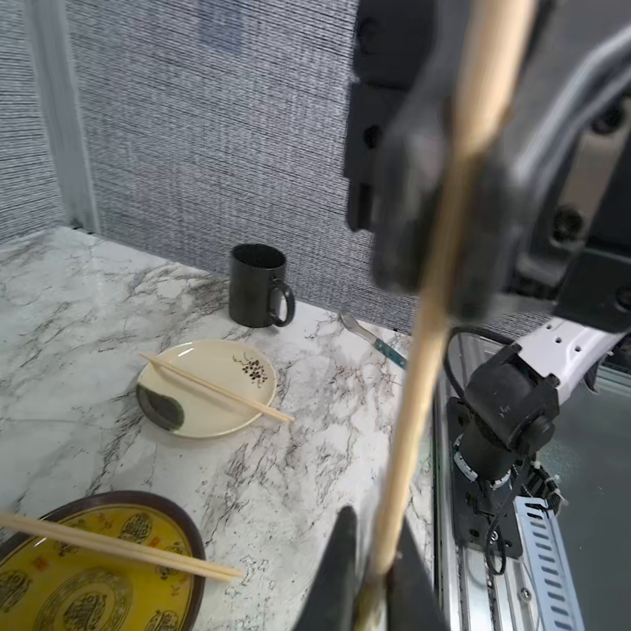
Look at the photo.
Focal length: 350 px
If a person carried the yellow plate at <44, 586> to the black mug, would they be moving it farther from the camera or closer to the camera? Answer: farther
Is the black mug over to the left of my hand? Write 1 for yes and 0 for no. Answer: 1
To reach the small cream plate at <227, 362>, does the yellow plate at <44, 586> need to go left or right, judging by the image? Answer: right
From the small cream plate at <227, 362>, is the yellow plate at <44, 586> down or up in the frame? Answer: down
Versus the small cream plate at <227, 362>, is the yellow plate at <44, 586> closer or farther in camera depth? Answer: closer
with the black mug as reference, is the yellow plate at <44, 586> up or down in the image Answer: down
